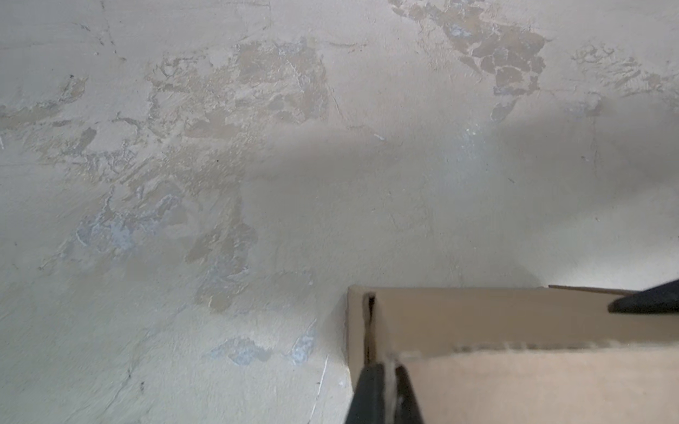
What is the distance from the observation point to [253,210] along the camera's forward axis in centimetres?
28.2

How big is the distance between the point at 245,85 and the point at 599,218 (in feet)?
1.048

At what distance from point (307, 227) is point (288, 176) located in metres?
0.042

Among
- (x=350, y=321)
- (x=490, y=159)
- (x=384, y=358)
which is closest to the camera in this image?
(x=384, y=358)

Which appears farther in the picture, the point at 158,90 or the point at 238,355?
the point at 158,90

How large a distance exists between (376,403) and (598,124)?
35.2cm

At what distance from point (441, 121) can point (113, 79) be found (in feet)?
0.885

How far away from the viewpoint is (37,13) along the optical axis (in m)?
0.322

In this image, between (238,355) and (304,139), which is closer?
(238,355)

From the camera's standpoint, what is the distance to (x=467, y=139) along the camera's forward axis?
304 mm

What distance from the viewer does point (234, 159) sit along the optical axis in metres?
0.293

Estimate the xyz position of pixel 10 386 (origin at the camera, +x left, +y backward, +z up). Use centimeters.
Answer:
(19.4, -25.1, -9.6)

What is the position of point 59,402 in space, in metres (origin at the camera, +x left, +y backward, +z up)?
(0.165, -0.250, -0.105)

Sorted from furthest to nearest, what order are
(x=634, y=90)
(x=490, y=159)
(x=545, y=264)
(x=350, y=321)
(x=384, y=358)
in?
1. (x=634, y=90)
2. (x=490, y=159)
3. (x=545, y=264)
4. (x=350, y=321)
5. (x=384, y=358)

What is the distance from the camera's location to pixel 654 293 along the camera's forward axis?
12.1 centimetres

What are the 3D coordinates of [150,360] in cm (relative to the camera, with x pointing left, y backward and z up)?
(11.7, -25.6, -8.7)

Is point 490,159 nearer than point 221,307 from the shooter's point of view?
No

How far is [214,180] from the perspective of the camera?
0.288 meters

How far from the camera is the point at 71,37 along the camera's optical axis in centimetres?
31.7

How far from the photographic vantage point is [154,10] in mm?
327

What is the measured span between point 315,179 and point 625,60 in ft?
1.118

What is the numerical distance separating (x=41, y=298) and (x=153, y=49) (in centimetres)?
19.0

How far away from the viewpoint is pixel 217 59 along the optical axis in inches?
12.45
